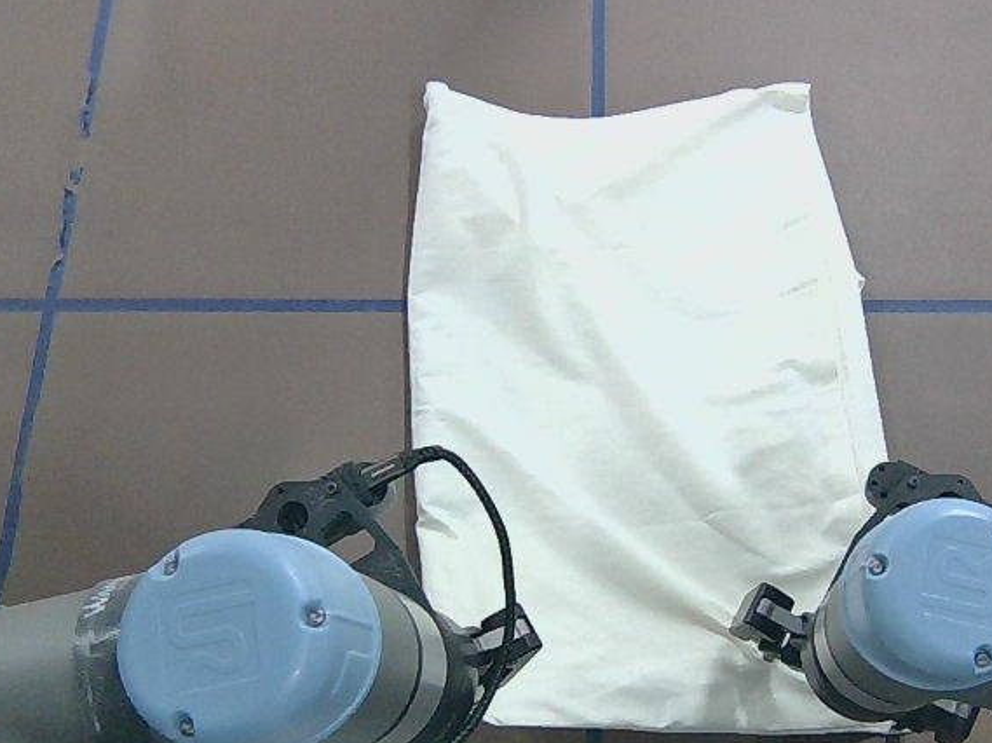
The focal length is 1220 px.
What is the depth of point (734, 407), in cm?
86.3
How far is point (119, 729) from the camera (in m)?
0.418
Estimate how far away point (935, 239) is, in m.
0.927
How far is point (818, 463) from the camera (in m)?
0.848
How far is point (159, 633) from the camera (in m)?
0.400
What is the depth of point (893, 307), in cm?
89.8
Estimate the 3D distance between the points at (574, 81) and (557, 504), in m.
0.365
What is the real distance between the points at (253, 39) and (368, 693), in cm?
71.3
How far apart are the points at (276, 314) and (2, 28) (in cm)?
35.4
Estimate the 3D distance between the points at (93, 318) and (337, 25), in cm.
30.6
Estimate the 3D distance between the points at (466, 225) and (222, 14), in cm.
29.9
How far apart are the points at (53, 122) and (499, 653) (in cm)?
60.8
